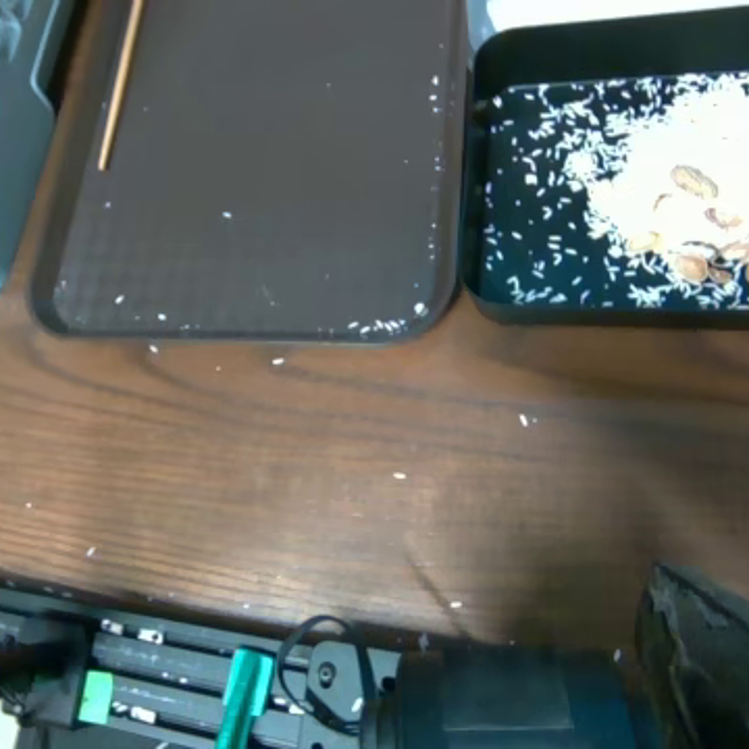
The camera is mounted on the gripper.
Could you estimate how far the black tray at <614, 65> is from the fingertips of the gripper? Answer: ~0.433 meters.
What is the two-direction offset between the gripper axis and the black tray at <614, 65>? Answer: 0.193 meters right / 0.071 meters up.
